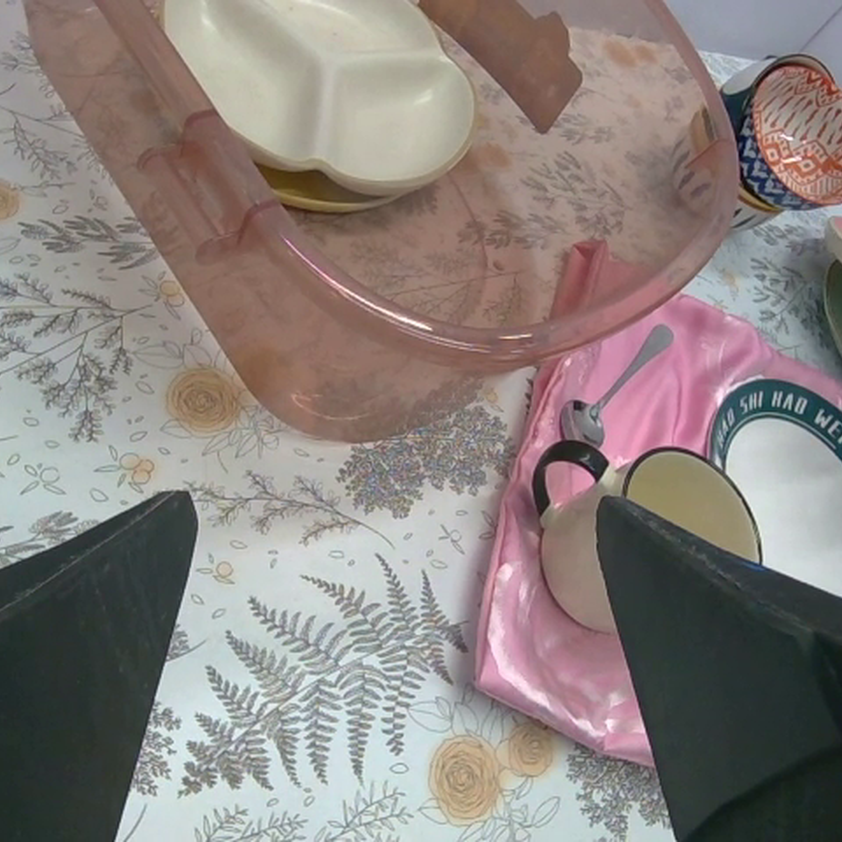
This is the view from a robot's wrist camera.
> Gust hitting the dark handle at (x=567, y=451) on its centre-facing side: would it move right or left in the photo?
right
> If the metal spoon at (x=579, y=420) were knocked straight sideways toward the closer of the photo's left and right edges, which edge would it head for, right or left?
right
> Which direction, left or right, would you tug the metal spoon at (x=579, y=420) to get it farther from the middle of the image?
right
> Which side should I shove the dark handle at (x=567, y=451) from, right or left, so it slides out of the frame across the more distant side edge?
right
